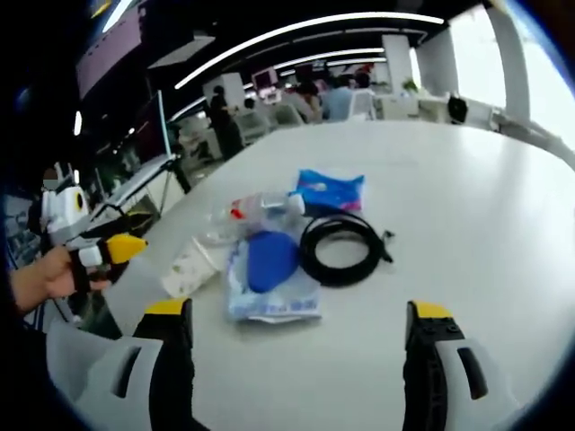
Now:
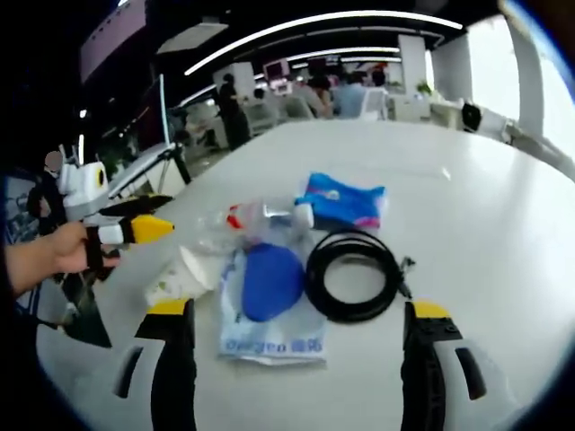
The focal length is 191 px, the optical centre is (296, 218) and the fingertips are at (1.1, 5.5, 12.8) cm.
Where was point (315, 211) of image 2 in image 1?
[305, 200]
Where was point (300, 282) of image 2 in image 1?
[295, 257]
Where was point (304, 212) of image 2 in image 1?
[296, 201]
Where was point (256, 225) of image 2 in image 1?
[256, 215]
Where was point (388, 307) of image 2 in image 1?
[372, 272]
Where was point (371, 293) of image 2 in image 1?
[356, 259]
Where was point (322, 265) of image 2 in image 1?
[313, 242]
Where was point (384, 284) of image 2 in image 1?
[368, 252]
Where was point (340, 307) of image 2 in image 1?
[330, 273]
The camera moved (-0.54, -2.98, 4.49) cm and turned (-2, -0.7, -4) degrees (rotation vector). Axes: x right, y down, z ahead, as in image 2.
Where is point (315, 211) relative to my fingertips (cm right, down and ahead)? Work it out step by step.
Same point in image 1: (305, 200)
Lens distortion: small
With the camera's turn undone = (305, 200) rotated by (2, 0.7, 4) degrees = (309, 194)
Disparity in y = 194 - 211 = -17 px
Pixels from centre = 194 - 218 = -24 px
Depth = (focal length * move down - pixels from centre * move ahead) / disparity = (191 * (-2.98) - (-24) * 4.49) / (-17) = (-569.18 - (-107.76)) / (-17) = -461.42 / (-17) = 27.1 cm
Right of the camera = (x - centre x) * depth / focal length = (315 - 296) * 27.1 / 191 = 2.7 cm
Down from the camera = (y - centre y) * depth / focal length = (211 - 218) * 27.1 / 191 = -1.0 cm
Offset = (right, down, depth) - fingertips = (2.7, -1.0, 27.1) - (1.1, 5.5, 12.8) = (1.6, -6.5, 14.3) cm
Between the fingers? no
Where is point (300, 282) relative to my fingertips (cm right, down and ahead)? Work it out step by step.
Same point in image 1: (295, 257)
Lens distortion: too large to triangulate
Estimated depth ~ 20.6 cm
Right of the camera ~ 0.4 cm
Down from the camera ~ 7.2 cm
Offset = (right, down, depth) - fingertips = (0.4, 7.2, 20.6) - (1.1, 5.5, 12.8) = (-0.7, 1.7, 7.8) cm
Between the fingers? no
